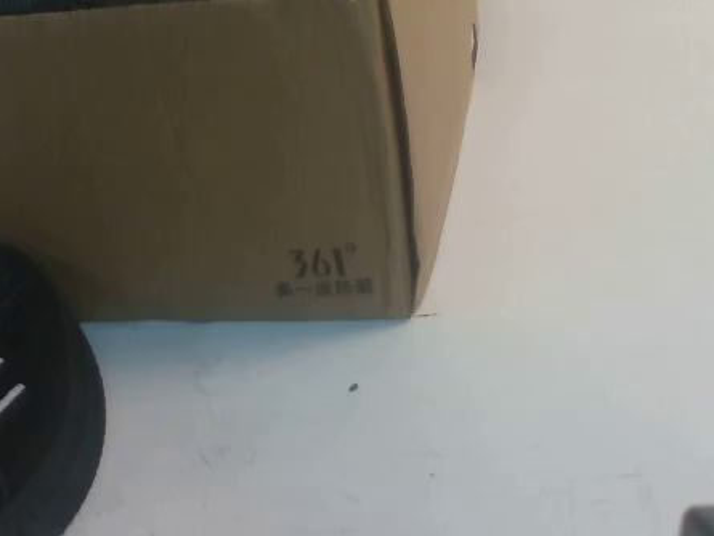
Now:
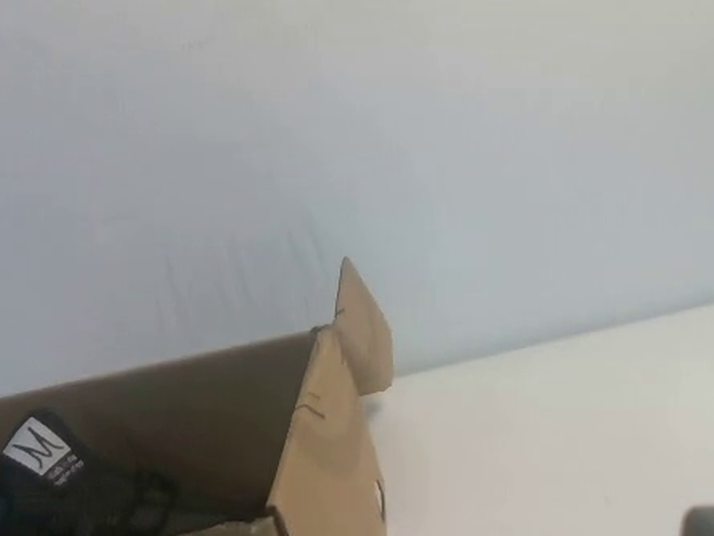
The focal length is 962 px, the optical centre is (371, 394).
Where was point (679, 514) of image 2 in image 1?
out of view
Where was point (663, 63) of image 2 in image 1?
out of view
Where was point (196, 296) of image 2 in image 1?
out of view
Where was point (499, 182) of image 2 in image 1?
out of view
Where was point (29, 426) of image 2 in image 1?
out of view
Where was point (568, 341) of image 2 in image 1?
out of view
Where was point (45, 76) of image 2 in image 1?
out of view
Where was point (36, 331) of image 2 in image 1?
out of view
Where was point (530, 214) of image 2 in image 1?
out of view
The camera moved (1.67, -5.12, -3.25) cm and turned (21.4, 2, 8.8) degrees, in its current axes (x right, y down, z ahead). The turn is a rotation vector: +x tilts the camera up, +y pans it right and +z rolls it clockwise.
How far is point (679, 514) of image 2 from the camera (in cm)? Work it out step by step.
Match in image 1: out of view, so can't triangulate
Depth by eye ≈ 52.1 cm
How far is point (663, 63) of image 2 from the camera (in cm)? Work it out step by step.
Match in image 1: out of view, so can't triangulate
Depth by eye ≈ 67.5 cm
